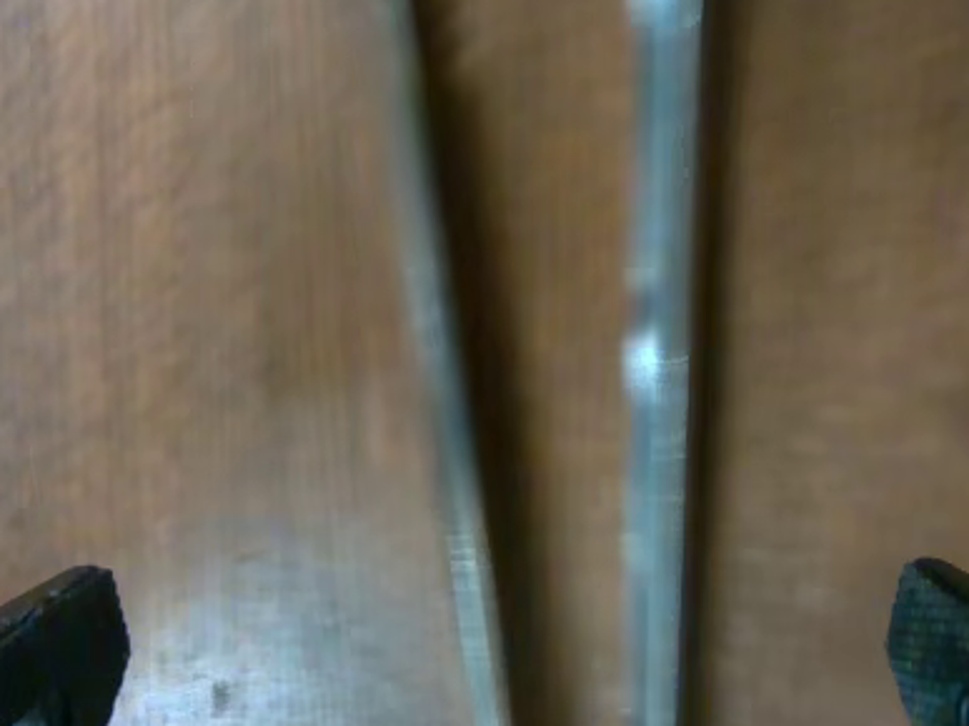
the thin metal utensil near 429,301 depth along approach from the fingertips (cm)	3.2
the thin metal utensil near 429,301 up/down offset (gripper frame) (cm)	up: 2.5
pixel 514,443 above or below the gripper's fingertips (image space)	above
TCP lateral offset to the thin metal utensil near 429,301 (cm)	left: 1.1
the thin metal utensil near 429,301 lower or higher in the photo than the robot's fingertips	higher
